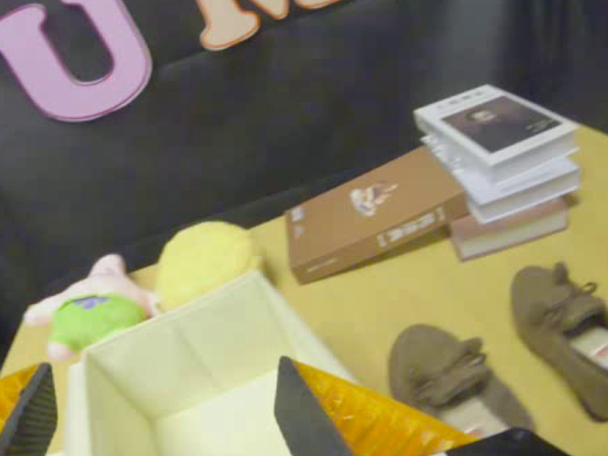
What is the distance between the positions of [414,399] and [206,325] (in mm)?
221

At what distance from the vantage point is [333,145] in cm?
94.6

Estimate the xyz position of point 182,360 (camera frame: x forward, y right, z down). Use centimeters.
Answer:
(42.6, -11.5, 15.7)

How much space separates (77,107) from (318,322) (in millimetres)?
649

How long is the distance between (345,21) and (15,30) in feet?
2.170

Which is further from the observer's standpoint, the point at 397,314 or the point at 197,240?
the point at 197,240

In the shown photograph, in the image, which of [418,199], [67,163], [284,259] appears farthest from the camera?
[67,163]

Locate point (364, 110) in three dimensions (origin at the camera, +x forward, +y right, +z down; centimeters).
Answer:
(92.2, 13.9, -27.8)

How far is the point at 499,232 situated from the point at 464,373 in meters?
0.259

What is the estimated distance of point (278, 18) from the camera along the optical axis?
784 millimetres

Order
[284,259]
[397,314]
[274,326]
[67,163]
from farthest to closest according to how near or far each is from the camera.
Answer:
[67,163]
[284,259]
[397,314]
[274,326]

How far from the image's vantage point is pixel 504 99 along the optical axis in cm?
74.4

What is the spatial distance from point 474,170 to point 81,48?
73.4 cm

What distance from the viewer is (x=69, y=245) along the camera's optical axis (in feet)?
2.999

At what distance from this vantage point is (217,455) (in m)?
0.395

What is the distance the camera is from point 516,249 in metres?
0.569

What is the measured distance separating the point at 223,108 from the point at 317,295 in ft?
1.563

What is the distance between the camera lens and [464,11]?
2.813 feet

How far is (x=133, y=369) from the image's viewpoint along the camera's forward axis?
40.6 centimetres

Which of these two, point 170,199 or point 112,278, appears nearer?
point 112,278

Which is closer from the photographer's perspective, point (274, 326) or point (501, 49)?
point (274, 326)

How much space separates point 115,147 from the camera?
83.2 centimetres

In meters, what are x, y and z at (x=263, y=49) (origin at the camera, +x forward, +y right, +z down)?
(0.809, -0.062, -0.393)
